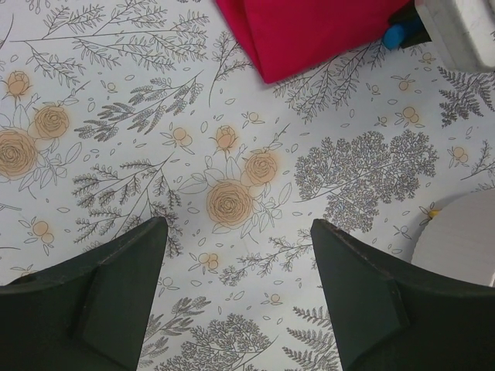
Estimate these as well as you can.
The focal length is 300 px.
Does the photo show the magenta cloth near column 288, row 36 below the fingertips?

no

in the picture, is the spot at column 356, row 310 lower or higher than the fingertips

lower

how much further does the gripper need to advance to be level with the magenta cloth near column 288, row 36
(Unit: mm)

roughly 161 mm

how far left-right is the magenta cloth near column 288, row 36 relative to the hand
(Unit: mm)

37 mm right

